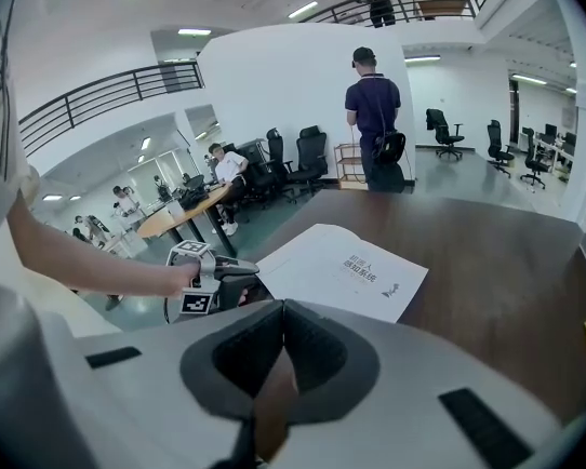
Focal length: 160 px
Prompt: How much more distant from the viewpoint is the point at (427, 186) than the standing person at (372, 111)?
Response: 3.5 ft.

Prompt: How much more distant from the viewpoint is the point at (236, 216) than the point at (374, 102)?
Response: 6.1 ft.

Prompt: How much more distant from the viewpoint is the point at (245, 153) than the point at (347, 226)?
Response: 7.0 ft.

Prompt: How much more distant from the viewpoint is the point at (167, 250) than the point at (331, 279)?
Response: 7.3 ft.

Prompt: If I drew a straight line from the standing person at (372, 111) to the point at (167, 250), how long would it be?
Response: It comes to 11.8 ft.

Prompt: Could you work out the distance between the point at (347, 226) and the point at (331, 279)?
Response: About 0.7 ft, straight-line.

